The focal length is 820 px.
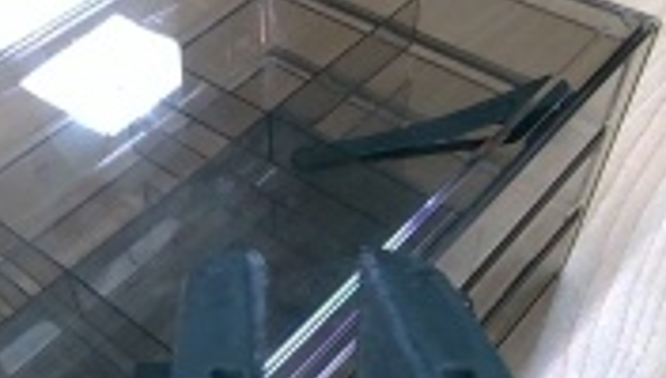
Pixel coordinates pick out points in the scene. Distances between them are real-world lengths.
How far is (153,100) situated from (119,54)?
24mm

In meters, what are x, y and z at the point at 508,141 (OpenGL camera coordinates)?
(0.040, 0.010, -0.199)

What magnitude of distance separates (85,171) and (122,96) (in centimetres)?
2.7

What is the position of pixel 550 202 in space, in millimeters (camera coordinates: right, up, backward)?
(59, -4, -237)

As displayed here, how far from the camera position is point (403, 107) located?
0.297m

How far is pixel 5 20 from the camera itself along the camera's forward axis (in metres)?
0.400

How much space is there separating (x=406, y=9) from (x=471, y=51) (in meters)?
0.025

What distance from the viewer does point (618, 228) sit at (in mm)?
323

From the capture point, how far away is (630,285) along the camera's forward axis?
0.996ft

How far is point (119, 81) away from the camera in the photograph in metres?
0.256

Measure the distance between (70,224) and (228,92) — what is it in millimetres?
81

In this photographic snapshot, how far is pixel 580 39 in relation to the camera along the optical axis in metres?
0.239

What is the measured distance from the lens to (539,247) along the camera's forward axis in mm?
255

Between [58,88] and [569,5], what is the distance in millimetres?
145

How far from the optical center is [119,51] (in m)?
0.251

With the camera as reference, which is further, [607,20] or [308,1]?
[308,1]

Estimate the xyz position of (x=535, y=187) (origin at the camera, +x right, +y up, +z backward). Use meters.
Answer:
(0.050, 0.000, -0.216)

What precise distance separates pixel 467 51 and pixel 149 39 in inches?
3.90

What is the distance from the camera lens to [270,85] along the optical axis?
1.065 feet
